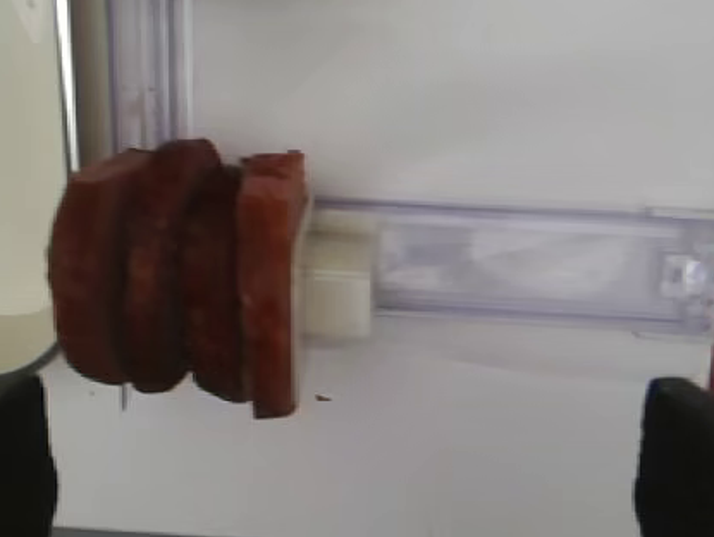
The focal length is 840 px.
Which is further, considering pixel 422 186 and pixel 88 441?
pixel 88 441

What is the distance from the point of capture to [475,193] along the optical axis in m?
0.237

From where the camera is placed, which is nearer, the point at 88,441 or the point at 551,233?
the point at 551,233

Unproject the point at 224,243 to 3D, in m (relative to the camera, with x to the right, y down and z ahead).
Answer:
(-0.030, -0.006, 0.189)

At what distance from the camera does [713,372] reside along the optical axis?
252 millimetres

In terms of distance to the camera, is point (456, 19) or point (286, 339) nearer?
point (286, 339)

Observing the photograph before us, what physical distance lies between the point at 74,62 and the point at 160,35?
0.025m

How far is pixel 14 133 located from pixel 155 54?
4.7cm

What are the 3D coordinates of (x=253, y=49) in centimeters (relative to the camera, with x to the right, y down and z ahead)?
(-2.8, -6.0, 22.7)

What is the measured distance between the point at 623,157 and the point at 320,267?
0.094m

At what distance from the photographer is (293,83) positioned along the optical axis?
0.752 feet

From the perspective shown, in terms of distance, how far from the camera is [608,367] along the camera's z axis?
253mm

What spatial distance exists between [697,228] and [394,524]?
0.128 m

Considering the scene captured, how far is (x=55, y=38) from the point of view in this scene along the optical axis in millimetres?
227

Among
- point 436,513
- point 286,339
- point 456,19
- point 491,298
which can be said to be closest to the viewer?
point 286,339

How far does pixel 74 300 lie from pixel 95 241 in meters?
0.013

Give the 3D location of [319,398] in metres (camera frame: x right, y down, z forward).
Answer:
(-0.012, 0.039, 0.259)

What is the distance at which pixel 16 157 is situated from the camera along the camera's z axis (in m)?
0.237

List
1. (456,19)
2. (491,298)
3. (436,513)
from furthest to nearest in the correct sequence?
(436,513) > (491,298) > (456,19)

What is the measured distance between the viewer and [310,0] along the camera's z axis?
0.222 m

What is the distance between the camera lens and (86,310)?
7.14 inches

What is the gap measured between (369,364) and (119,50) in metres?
0.115

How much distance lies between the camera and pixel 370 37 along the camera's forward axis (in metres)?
0.225
